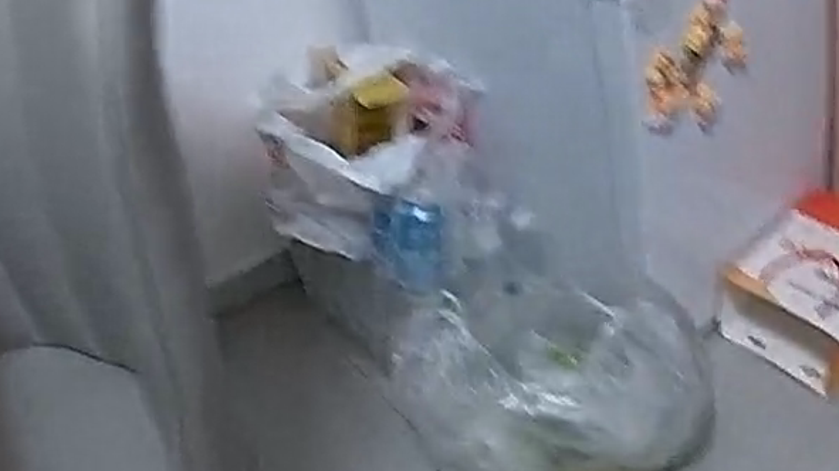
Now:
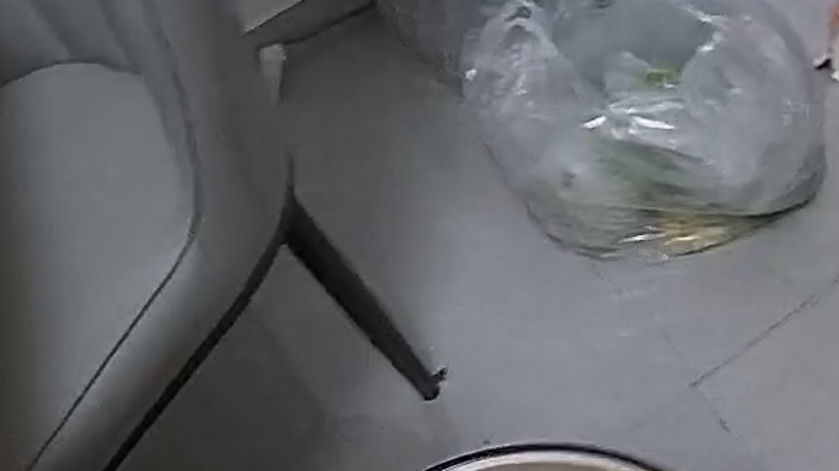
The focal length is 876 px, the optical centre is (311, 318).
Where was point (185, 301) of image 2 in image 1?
out of view
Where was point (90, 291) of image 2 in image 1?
out of view
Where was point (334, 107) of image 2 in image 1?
[262, 380]
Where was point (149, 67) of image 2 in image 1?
[152, 376]
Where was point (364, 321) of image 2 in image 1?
out of view
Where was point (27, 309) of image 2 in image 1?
out of view
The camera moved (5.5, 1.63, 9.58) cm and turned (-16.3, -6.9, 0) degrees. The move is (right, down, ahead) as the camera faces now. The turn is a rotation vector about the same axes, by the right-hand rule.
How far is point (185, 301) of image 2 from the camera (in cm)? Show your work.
Same point in image 1: out of view, so can't triangulate
Depth by eye ≈ 53.6 cm
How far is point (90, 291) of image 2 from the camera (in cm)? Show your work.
Same point in image 1: out of view, so can't triangulate
Depth by eye ≈ 54.5 cm
